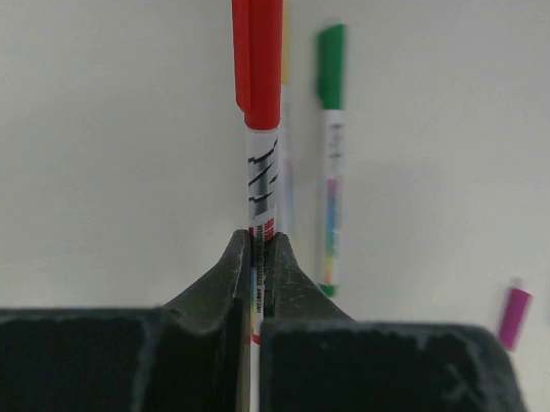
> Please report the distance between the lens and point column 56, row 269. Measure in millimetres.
About 182 millimetres
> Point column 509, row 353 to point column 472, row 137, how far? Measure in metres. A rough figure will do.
About 0.16 metres
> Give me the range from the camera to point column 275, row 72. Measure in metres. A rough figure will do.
About 0.11 metres
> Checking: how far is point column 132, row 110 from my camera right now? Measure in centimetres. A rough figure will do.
About 18 centimetres
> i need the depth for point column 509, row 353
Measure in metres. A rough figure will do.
About 0.28 metres
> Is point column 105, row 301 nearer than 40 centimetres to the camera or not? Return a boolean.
True
